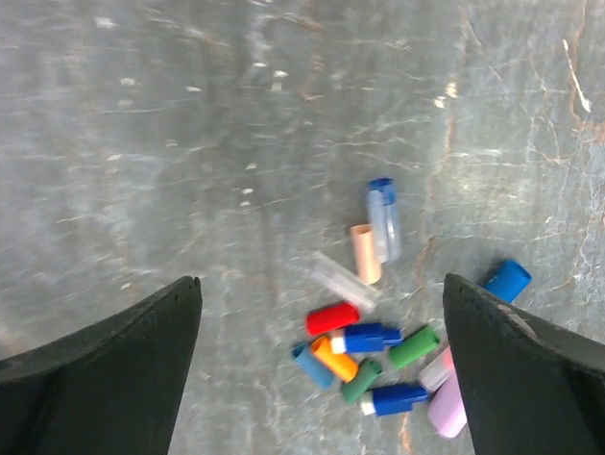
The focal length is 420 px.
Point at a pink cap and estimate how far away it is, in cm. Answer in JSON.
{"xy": [446, 413], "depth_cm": 24.7}
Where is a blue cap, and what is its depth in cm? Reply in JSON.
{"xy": [510, 279], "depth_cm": 21.4}
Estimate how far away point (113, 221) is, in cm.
23.2
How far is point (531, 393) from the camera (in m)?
0.085
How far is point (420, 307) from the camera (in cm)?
23.7
